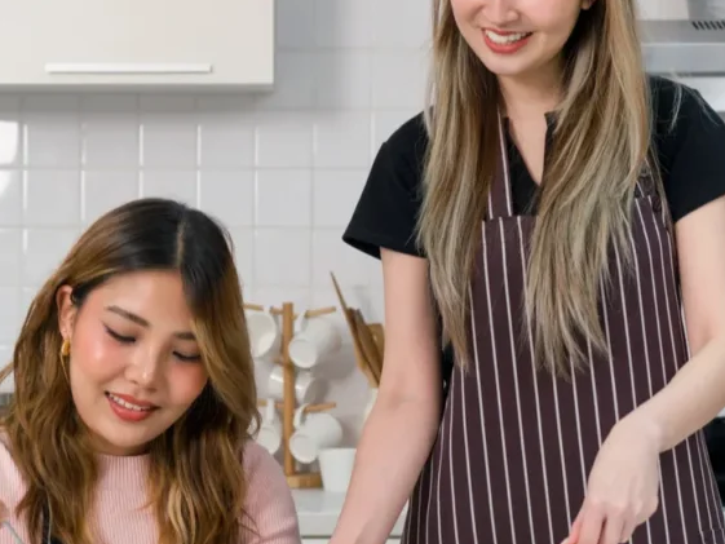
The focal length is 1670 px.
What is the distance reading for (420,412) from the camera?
1823 mm

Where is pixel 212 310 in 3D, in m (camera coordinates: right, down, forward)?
(-0.15, 0.04, 1.68)

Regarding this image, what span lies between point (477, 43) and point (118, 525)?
61 centimetres

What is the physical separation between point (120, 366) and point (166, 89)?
1.66 metres

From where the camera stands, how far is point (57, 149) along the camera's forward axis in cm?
329

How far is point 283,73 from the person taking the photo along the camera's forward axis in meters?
3.30

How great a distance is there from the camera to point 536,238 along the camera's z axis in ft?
5.72

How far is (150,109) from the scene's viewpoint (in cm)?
329

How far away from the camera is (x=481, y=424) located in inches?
70.7

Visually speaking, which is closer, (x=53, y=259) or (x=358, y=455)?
(x=358, y=455)

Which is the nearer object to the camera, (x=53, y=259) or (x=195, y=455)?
(x=195, y=455)

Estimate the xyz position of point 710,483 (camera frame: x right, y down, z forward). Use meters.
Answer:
(0.37, 0.23, 1.79)

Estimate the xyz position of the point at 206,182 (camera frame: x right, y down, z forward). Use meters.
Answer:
(-0.31, -0.18, 3.30)

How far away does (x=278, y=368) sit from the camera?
317cm

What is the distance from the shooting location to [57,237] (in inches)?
130

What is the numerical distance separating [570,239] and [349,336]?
1.56 meters

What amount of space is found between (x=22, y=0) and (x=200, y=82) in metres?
0.34

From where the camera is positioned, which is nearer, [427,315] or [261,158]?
[427,315]

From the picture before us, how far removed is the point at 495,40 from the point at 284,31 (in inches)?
66.4

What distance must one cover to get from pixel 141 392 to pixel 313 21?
178 cm

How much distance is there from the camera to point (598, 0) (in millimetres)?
1720
